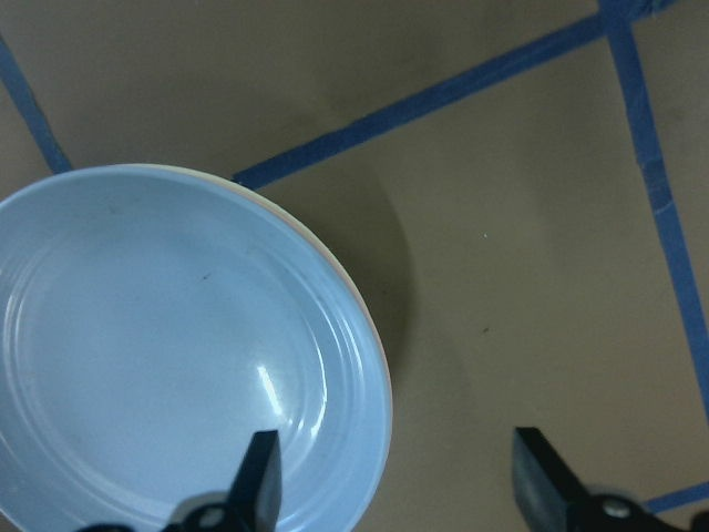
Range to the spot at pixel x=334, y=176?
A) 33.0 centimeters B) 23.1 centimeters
B

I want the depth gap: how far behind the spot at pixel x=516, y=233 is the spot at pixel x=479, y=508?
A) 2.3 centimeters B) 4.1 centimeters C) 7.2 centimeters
B

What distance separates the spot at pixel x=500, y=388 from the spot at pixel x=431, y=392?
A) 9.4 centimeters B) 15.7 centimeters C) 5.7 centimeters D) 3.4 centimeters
D

